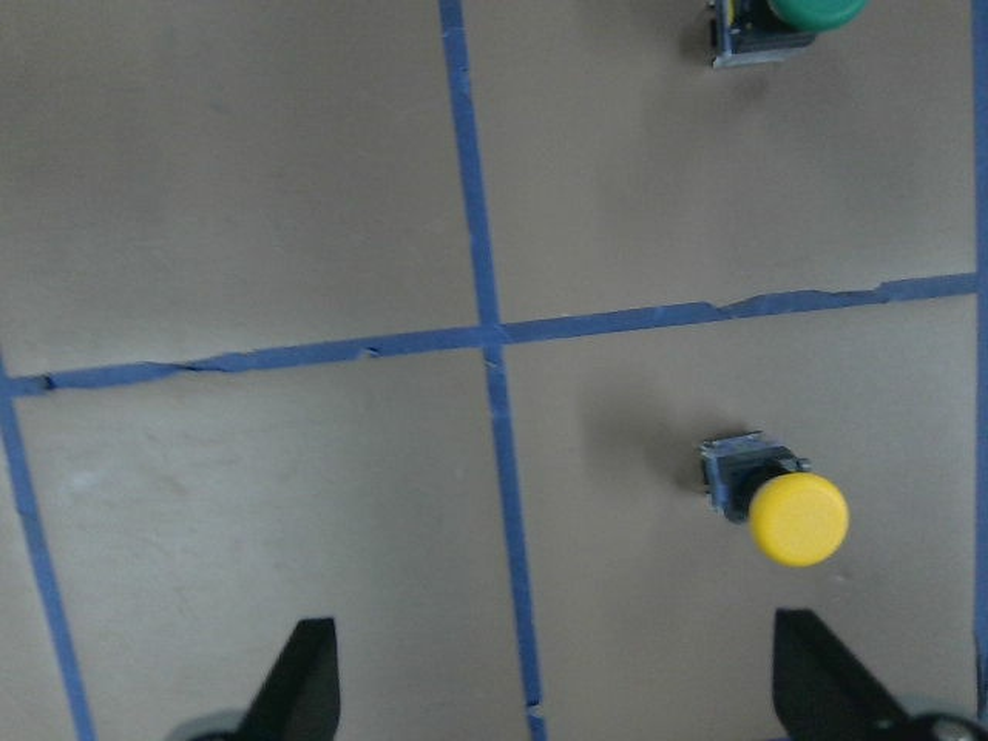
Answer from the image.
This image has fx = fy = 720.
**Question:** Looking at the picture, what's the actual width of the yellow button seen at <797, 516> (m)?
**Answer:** 0.038 m

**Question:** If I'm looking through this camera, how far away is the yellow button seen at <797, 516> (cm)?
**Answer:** 28.0 cm

